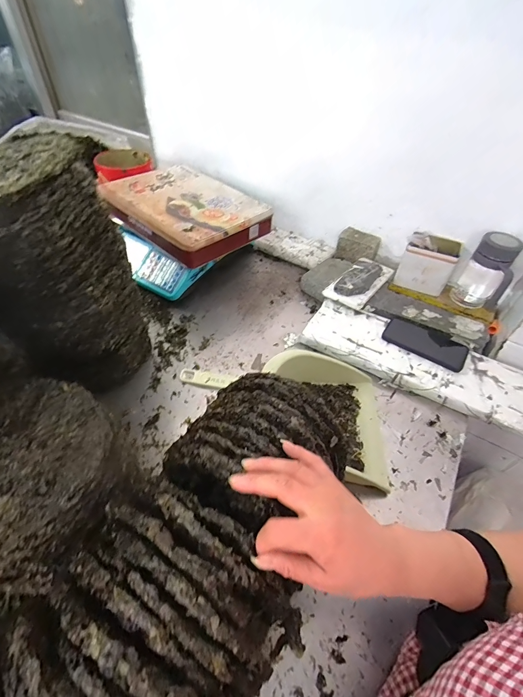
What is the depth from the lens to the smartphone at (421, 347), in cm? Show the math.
Edge pixels: (387, 325), (466, 360)
True span across the line of sight ~ 18.3 cm
Apparent span = sqrt((466 - 387)**2 + (360 - 325)**2) = 86 px
Focal length ~ 320 px
Distance = focal length * true span / apparent span = 320 * 18.3 / 86 = 68.1 cm
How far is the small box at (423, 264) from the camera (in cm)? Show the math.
Edge pixels: (438, 235), (418, 292)
True span across the line of sight ~ 15.0 cm
Apparent span = sqrt((438 - 418)**2 + (292 - 235)**2) = 60 px
Distance = focal length * true span / apparent span = 320 * 15.0 / 60 = 80.0 cm
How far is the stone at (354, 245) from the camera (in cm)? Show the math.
Edge pixels: (337, 240), (377, 253)
True span across the line of sight ~ 11.6 cm
Apparent span = sqrt((377 - 337)**2 + (253 - 240)**2) = 42 px
Distance = focal length * true span / apparent span = 320 * 11.6 / 42 = 88.4 cm
